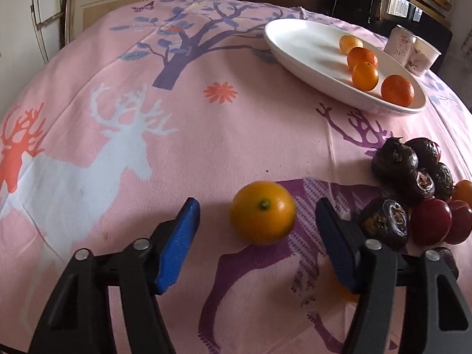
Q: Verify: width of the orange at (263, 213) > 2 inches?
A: No
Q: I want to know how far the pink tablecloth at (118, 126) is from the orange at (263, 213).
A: Roughly 5 inches
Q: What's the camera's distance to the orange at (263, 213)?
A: Roughly 4 inches
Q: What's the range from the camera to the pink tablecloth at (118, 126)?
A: Roughly 6 inches
